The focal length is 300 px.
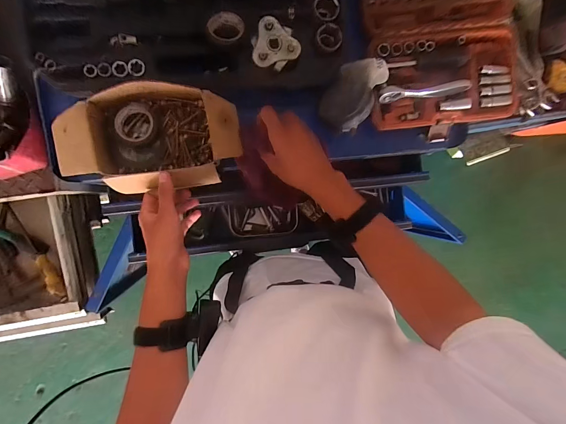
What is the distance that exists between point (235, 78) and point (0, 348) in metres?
1.691

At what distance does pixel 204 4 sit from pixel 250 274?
451mm

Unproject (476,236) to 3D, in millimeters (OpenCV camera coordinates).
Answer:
(1175, 151, 1801)

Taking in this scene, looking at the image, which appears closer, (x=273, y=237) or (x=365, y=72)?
(x=365, y=72)

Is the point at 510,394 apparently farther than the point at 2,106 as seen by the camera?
No

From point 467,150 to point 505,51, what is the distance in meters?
0.623

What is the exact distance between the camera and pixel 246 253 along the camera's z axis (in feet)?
2.320

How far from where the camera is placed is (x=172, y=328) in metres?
0.368

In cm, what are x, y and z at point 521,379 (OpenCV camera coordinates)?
(19.1, 13.4, 23.8)

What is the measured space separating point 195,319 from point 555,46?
3.613ft

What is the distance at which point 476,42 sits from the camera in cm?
49.9

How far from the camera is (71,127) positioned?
1.307 feet

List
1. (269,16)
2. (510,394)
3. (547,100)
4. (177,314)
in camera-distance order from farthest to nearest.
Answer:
(547,100) → (269,16) → (177,314) → (510,394)

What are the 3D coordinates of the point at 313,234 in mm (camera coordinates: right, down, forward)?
(67, 49, 646)

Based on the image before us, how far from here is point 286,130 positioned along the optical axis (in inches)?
16.32

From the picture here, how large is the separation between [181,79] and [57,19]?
0.178 meters

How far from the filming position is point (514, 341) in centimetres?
26.9

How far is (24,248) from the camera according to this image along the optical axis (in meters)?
0.699

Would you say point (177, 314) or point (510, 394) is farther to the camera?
point (177, 314)

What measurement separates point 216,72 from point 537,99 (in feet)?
2.757

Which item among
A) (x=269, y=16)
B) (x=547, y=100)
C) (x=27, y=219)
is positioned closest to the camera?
(x=269, y=16)

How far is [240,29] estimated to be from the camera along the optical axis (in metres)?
0.437

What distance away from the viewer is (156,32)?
44.1cm
